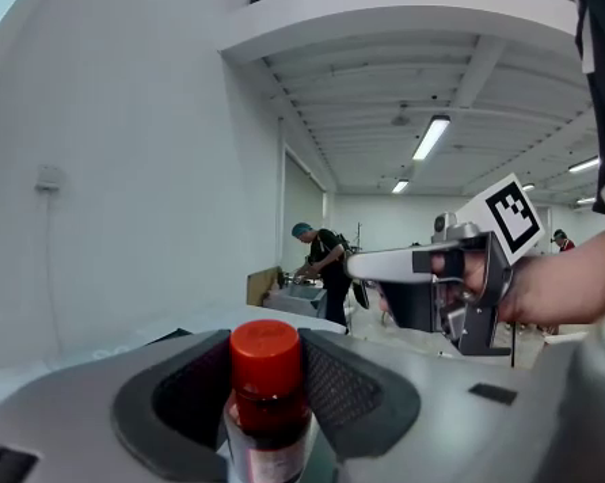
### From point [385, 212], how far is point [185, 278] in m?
Close to 5.47 meters.

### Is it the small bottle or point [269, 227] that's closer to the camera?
The small bottle is closer.

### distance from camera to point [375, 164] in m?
Roughly 4.26 meters from the viewpoint.

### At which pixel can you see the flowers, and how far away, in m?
The camera can't see the flowers from here.

